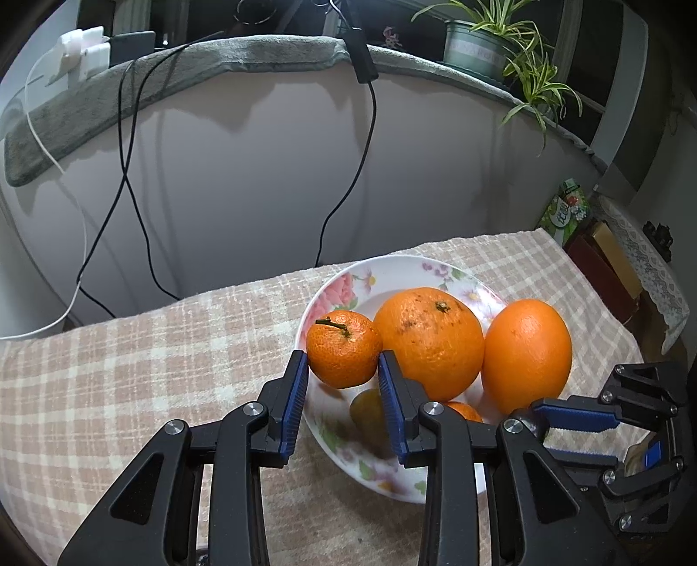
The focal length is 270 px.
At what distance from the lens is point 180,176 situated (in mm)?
248

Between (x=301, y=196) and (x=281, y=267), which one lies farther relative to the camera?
(x=281, y=267)

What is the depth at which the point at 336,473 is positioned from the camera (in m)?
0.132

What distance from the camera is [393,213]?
1.417 ft

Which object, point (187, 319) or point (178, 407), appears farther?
point (187, 319)

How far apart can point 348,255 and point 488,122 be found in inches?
13.67

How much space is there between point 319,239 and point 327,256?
0.143 feet

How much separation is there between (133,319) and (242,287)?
0.101 m

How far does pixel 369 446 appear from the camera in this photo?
12.6 cm

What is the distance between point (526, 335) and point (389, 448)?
99 millimetres

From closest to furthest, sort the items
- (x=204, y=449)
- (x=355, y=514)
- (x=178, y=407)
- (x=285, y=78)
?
(x=204, y=449) < (x=355, y=514) < (x=178, y=407) < (x=285, y=78)

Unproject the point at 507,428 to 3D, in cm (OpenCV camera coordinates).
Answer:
(5.0, 4.2, 6.3)

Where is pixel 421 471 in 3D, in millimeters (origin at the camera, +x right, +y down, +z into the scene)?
(42, 100, 118)

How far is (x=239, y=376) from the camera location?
163 mm

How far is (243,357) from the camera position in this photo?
0.566 ft

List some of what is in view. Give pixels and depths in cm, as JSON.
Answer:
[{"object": "small mandarin", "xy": [343, 355], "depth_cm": 11.0}]

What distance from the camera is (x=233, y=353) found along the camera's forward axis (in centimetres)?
17.3

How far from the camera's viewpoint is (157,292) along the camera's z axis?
348mm
